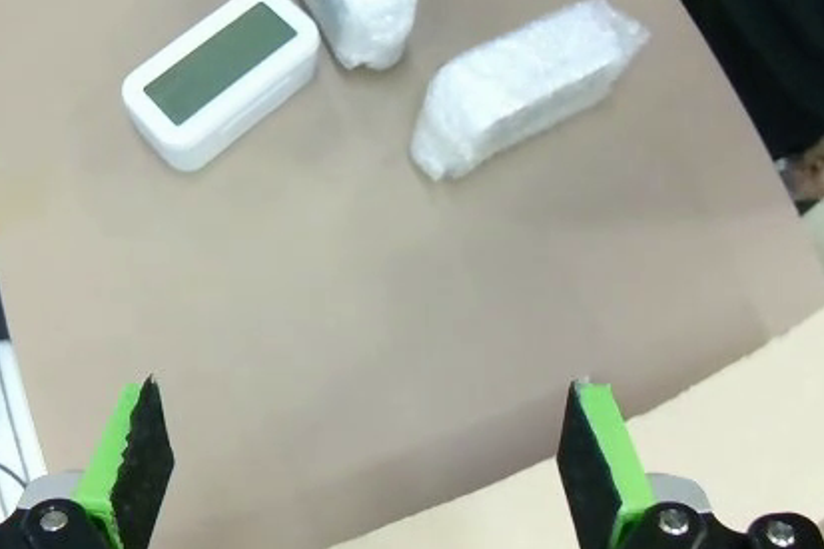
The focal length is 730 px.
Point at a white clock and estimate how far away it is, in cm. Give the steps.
Location: (218, 72)
Endpoints: (143, 137), (306, 15)
Size in the image = √((306 − 143)² + (137 − 15)²) = 204 px
Physical size ≈ 14.0 cm
Depth = focal length × physical size ÷ size in the image = 730 × 14.0 ÷ 204 = 50.1 cm
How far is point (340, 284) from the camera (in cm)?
47.7
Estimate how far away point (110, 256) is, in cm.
47.6
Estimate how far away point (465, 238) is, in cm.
49.1
